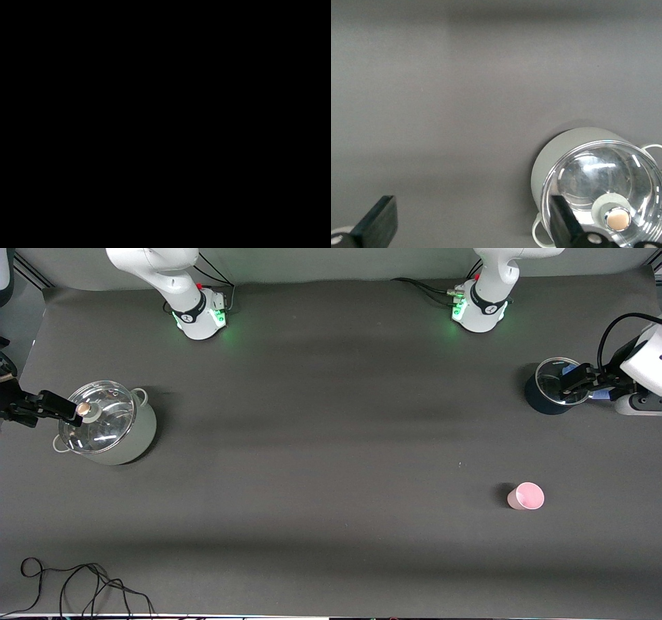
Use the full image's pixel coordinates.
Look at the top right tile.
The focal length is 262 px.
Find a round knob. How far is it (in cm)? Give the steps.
Pixel: (617, 218)
Endpoints: (608, 226), (628, 212)
Size in pixels = √((628 - 608)² + (226 - 212)²) = 24 px
Physical size ≈ 3.9 cm
Depth = focal length × physical size / size in pixels = 262 × 3.9 / 24 = 42.6 cm
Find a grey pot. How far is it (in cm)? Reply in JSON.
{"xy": [564, 152], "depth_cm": 49.2}
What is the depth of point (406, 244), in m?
0.646
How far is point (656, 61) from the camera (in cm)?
58.3
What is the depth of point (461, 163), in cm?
62.0
